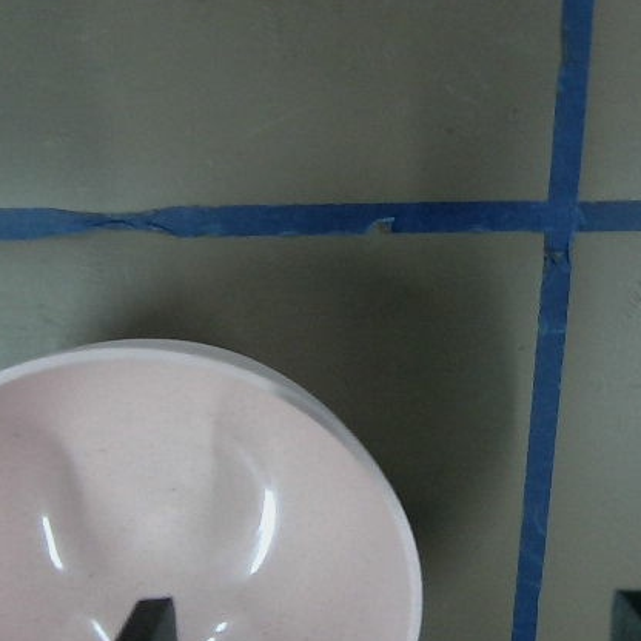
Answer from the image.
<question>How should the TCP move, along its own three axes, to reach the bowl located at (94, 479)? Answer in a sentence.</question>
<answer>In the tool frame, the bowl is offset from the fingertips by 9.7 cm left, 0.6 cm up and 9.1 cm forward.</answer>
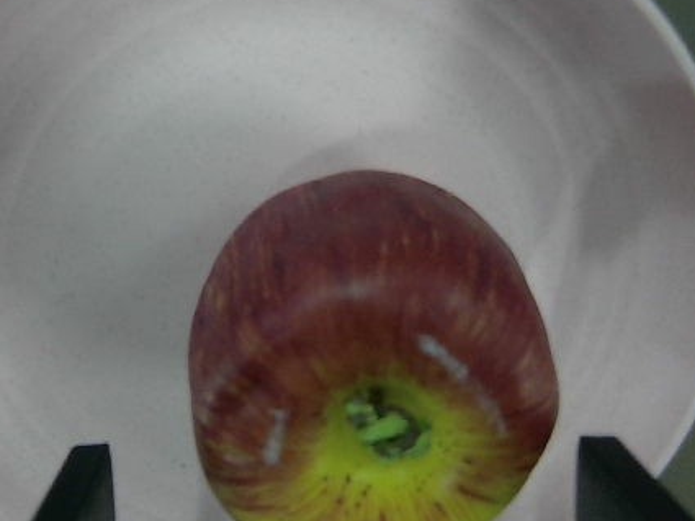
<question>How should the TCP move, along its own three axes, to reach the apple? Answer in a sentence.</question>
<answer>In the tool frame, the apple is offset from the fingertips by 0.4 cm right, 2.8 cm up and 3.0 cm back.</answer>
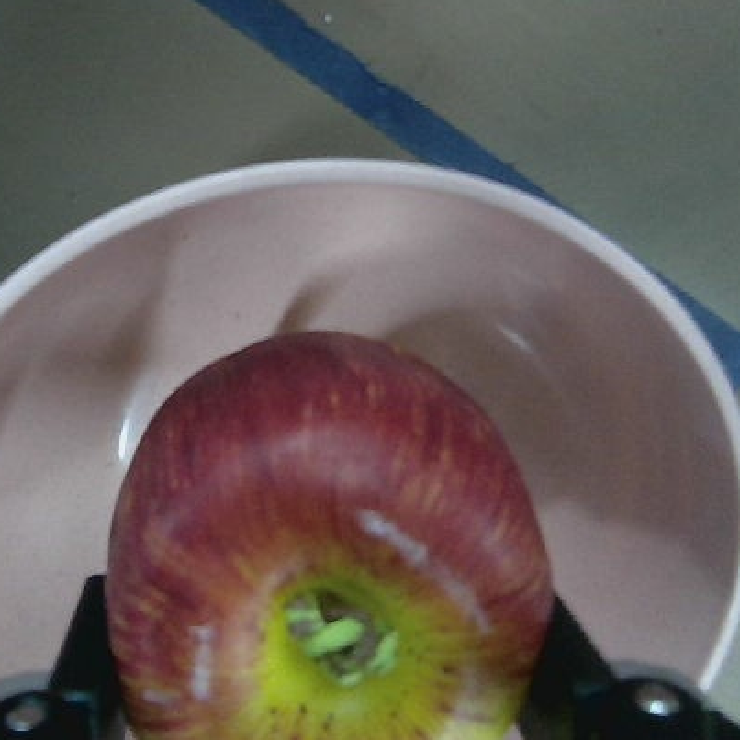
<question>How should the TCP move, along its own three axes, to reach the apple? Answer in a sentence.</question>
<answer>In the tool frame, the apple is offset from the fingertips by 0.0 cm right, 2.4 cm up and 3.4 cm back.</answer>
